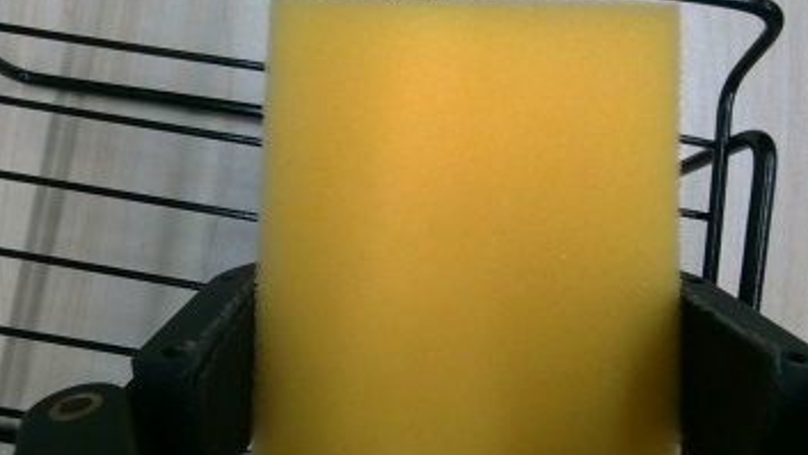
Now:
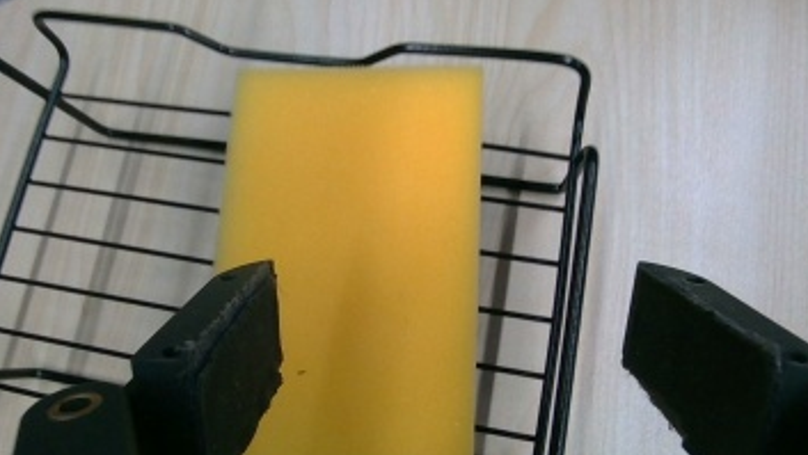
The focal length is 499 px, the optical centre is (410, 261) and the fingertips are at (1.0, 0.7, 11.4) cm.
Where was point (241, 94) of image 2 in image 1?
[276, 30]
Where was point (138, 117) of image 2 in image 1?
[68, 57]
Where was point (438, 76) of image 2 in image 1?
[603, 19]
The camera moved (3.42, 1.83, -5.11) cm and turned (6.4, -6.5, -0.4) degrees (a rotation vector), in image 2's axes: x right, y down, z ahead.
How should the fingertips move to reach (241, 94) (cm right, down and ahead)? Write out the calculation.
In image 1: (276, 30)
Lens distortion: small
Corrected for the turn = (276, 30) rotated by (-6.4, 6.5, 0.4) degrees = (341, 98)
Parallax in x = 341 − 241 = 100 px
Pixels from centre = 341 − 410 = -69 px
Depth = (focal length × move right − pixels from centre × move ahead) / parallax = (499 × 3.42 − (-69) × (-5.11)) / 100 = (1706.58 − 352.59) / 100 = 1353.99 / 100 = 13.5 cm
Right of the camera = (x − centre x) × depth / focal length = (241 − 410) × 13.5 / 499 = -4.6 cm
Down from the camera = (y − centre y) × depth / focal length = (94 − 261) × 13.5 / 499 = -4.5 cm
Offset = (right, down, depth) − fingertips = (-4.6, -4.5, 13.5) − (1.0, 0.7, 11.4) = (-5.6, -5.2, 2.1) cm
Between the fingers? no
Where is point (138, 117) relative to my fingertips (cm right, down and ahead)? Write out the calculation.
In image 1: (68, 57)
Lens distortion: small
Corrected for the turn = (68, 57) rotated by (-6.4, 6.5, 0.4) degrees = (157, 128)
Parallax in x = 157 − 138 = 19 px
Pixels from centre = 157 − 410 = -253 px
Depth = (focal length × move right − pixels from centre × move ahead) / parallax = (499 × 3.42 − (-253) × (-5.11)) / 19 = (1706.58 − 1292.83) / 19 = 413.75 / 19 = 21.8 cm
Right of the camera ≈ -12.0 cm
Down from the camera ≈ -6.3 cm
Offset = (right, down, depth) − fingertips = (-12.0, -6.3, 21.8) − (1.0, 0.7, 11.4) = (-13.0, -7.0, 10.4) cm
Between the fingers? no
